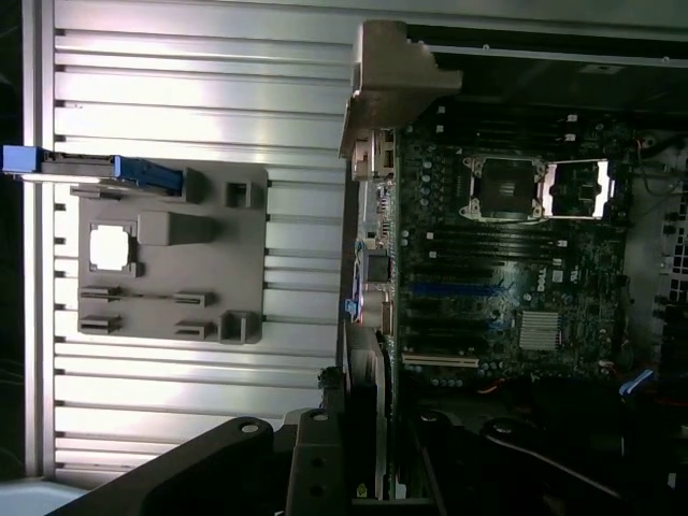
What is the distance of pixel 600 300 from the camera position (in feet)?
1.594

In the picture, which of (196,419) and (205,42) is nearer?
(205,42)

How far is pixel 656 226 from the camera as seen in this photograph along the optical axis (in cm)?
48.9

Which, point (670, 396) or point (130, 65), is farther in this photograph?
point (130, 65)

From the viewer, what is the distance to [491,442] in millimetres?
97

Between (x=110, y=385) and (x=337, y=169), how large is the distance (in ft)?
1.255

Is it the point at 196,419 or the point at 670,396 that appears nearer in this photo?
the point at 670,396

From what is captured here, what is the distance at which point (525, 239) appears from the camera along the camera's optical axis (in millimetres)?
478

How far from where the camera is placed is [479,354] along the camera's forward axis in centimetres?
48.9

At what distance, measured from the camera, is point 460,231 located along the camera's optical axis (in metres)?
0.478

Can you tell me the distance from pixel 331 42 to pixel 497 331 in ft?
1.254

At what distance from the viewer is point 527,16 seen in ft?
1.558

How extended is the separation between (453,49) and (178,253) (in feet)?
1.184

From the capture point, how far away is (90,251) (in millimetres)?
482

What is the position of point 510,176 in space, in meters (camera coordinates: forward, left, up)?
(0.472, -0.187, 0.097)

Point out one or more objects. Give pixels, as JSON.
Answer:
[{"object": "gpu", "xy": [374, 377]}]

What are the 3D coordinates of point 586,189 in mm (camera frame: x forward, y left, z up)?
(474, -275, 83)

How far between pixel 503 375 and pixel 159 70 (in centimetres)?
53.5
